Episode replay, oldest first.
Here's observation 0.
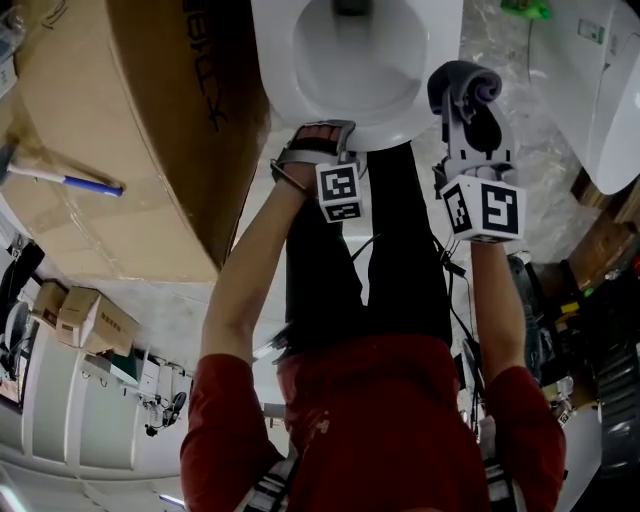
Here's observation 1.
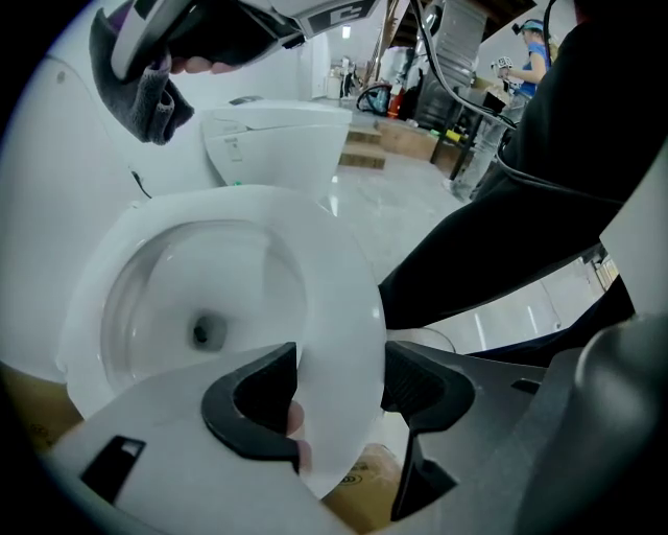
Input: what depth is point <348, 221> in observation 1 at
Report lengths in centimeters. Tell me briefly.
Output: Around 76.7 cm.
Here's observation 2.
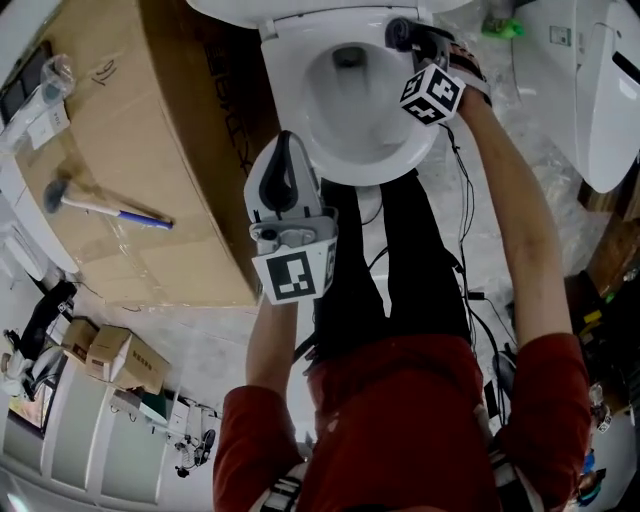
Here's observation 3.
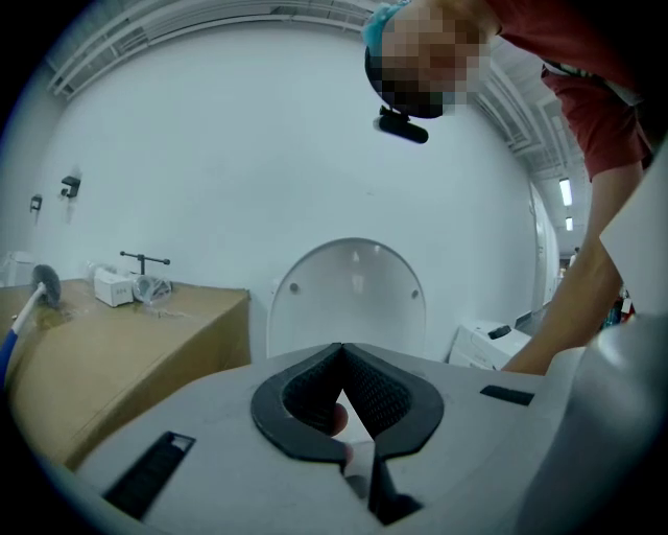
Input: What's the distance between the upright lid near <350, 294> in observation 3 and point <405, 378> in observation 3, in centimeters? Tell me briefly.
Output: Somewhere around 25.8 cm.
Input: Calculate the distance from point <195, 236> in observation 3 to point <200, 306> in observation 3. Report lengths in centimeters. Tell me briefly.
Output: Best guess: 27.4 cm.
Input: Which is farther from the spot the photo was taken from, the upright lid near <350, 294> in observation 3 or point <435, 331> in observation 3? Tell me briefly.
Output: point <435, 331> in observation 3
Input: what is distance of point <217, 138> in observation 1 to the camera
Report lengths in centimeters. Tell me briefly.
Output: 43.5 cm, roughly.
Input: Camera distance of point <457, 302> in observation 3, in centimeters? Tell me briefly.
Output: It's 72.6 cm away.
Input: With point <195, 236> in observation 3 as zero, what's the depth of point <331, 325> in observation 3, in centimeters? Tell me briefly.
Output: Approximately -9.8 cm.
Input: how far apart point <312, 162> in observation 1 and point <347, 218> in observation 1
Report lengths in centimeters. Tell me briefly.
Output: That's roughly 31.1 cm.
